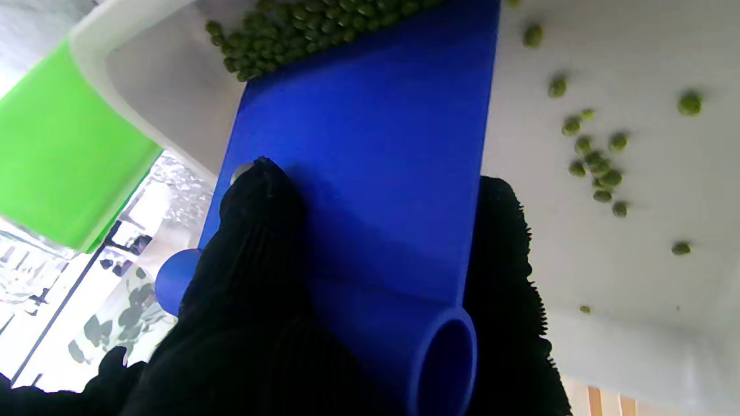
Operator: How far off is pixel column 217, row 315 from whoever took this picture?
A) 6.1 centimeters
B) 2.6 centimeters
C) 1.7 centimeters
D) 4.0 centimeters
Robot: A
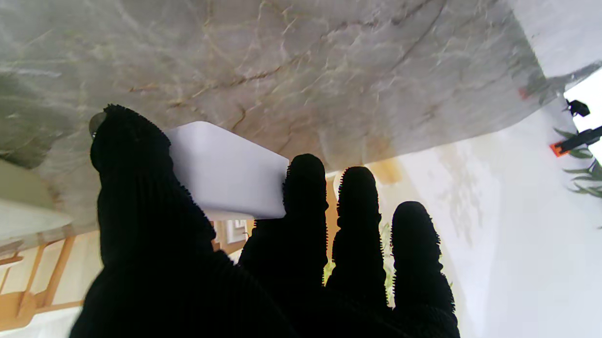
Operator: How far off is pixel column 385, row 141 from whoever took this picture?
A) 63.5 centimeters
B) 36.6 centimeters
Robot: B
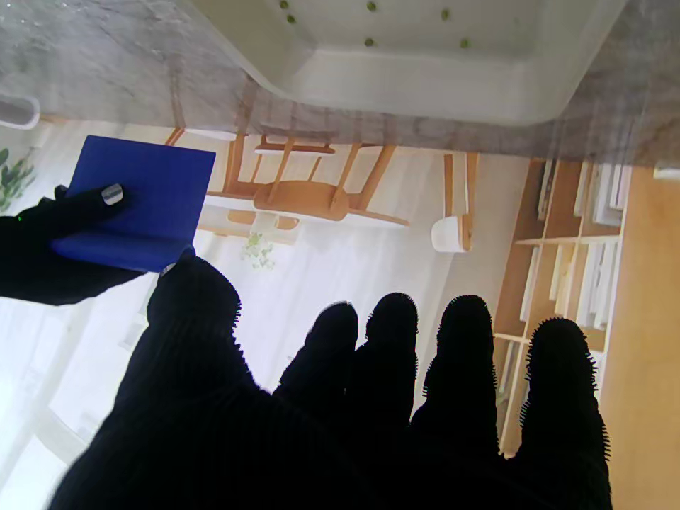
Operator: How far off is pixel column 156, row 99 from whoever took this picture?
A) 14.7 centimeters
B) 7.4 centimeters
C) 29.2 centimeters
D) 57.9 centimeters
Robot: D
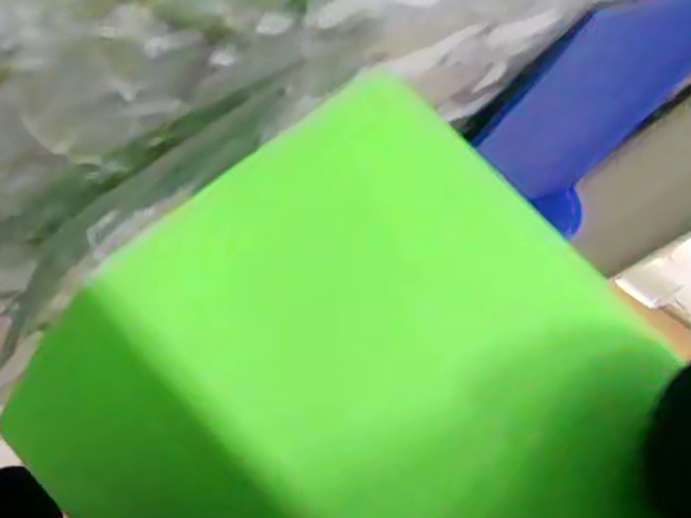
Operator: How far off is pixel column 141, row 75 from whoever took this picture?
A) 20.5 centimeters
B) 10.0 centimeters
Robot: B
